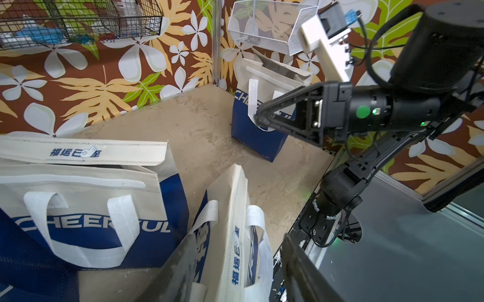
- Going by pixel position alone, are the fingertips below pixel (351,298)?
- No.
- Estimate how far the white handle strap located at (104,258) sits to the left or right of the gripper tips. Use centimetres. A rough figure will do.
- 20 cm left or so.
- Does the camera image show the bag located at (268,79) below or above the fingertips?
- The bag located at (268,79) appears above the fingertips in the camera image.
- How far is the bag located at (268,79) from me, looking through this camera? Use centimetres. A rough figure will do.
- Roughly 45 cm.
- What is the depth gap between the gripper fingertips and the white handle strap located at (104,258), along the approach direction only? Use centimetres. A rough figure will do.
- Roughly 9 cm ahead of the tips.
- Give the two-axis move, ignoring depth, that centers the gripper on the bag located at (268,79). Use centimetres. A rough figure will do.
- That's 7 cm right and 4 cm up.
